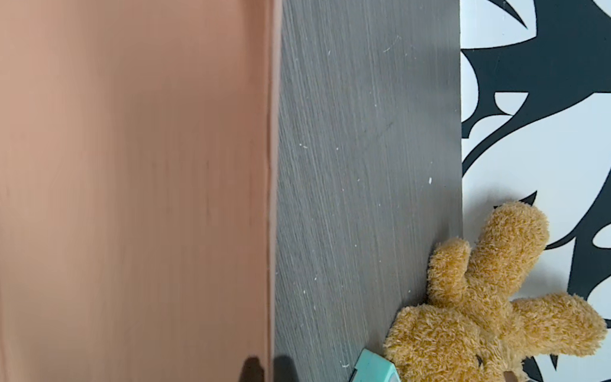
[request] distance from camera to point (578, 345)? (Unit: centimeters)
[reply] Point (578, 345) sits about 55 centimeters away.
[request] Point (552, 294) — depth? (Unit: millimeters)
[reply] I'd estimate 572 millimeters.
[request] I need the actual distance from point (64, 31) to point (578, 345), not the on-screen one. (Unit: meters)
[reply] Straight line: 0.64 meters.
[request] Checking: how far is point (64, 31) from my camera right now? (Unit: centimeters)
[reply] I'd say 12 centimeters.
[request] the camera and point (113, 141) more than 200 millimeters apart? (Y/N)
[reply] N
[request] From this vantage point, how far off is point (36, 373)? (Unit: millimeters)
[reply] It's roughly 147 millimeters from the lens.
